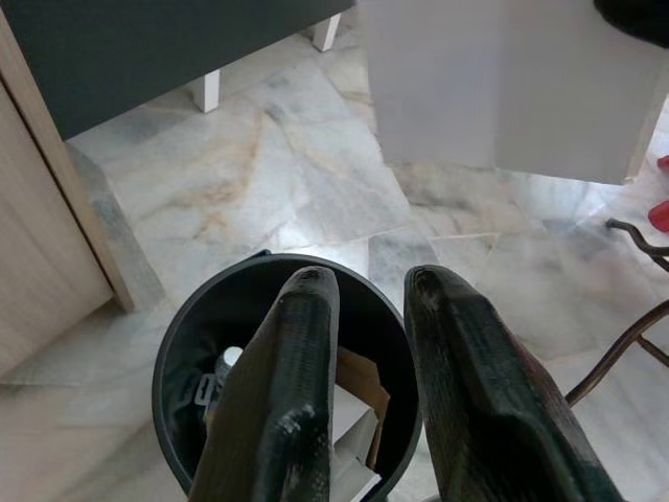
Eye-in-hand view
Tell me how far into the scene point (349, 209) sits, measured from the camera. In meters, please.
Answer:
0.948 m
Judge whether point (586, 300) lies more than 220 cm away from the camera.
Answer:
No
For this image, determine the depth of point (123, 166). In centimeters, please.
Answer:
83.8 cm
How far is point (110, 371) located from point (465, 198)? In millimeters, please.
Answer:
855 mm
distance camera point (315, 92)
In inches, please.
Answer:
42.6 in
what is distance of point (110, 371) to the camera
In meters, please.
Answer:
0.696 m
